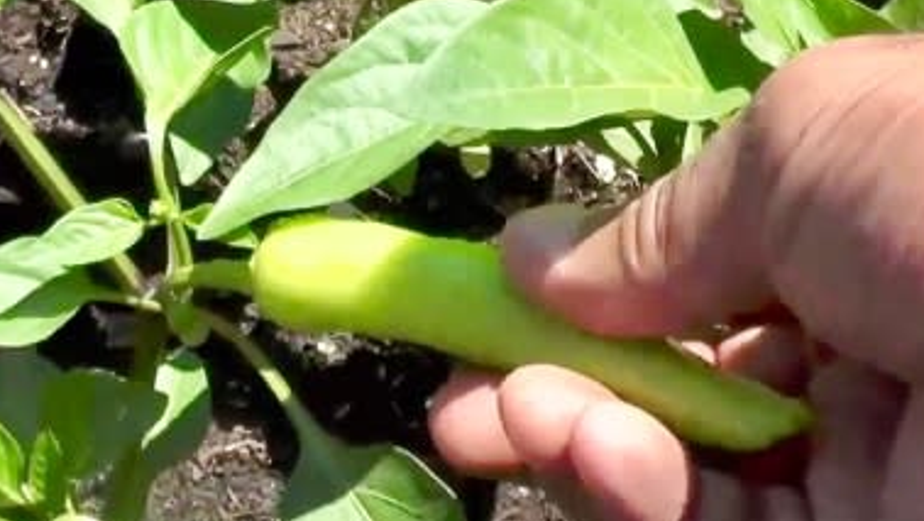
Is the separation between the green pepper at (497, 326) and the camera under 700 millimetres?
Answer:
yes
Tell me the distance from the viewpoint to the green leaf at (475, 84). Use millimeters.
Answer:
408 millimetres
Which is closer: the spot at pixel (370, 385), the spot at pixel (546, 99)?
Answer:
the spot at pixel (546, 99)
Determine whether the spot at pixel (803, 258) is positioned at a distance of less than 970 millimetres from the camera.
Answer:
yes
